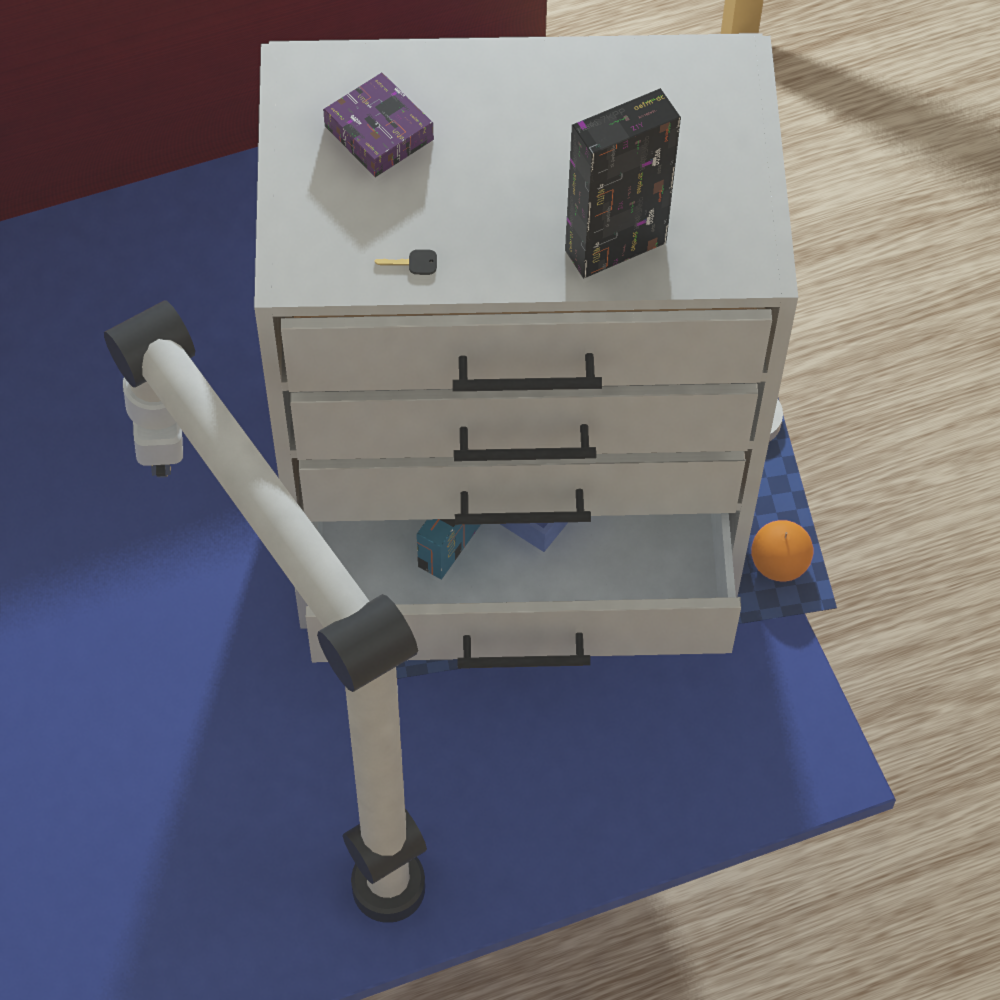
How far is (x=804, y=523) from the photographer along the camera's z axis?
277.8 centimetres

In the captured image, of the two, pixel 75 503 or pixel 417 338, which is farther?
pixel 75 503

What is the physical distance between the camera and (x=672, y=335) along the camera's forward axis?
7.173 ft

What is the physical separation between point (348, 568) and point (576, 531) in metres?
0.248

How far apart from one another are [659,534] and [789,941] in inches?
33.50

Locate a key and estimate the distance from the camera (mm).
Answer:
(415, 262), 2171 mm

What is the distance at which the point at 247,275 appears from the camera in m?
2.943

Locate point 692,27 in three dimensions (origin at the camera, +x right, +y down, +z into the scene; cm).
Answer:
(31.7, -77.9, 399.1)

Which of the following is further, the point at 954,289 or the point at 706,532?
the point at 954,289

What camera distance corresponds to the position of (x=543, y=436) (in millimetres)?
2335

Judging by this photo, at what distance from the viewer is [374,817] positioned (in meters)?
2.325

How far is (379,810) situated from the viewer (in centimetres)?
230.7

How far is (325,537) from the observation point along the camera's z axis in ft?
8.534

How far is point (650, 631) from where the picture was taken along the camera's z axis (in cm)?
248.8

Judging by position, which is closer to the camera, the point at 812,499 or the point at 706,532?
the point at 706,532

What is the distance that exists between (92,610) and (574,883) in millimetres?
626

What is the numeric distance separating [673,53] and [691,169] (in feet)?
0.451

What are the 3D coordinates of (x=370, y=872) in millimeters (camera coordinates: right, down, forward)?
(-129, 371, 2410)
